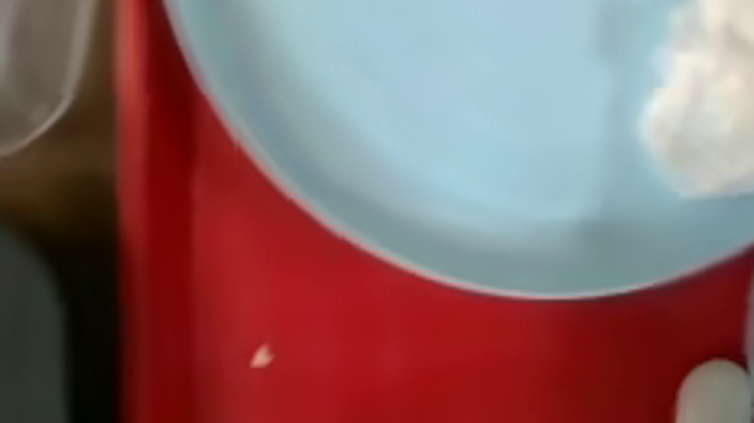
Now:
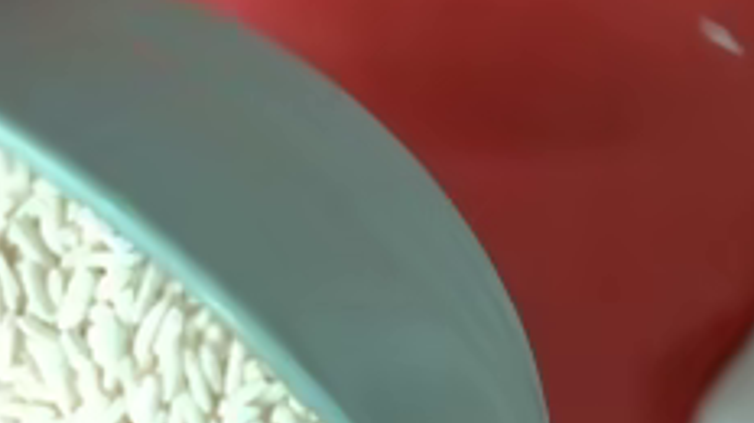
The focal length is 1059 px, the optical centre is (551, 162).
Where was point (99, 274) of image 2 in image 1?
out of view
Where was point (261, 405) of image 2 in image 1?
out of view
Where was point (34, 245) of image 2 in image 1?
out of view
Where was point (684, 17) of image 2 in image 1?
out of view
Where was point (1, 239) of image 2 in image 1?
out of view
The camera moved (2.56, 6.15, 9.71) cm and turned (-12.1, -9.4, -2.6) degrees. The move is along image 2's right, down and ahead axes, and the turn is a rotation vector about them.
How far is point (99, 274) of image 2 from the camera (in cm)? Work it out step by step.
Match in image 1: out of view, so can't triangulate
Depth by eye ≈ 10.2 cm
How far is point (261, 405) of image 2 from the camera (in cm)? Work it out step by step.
Match in image 1: out of view, so can't triangulate
Depth by eye ≈ 10.3 cm
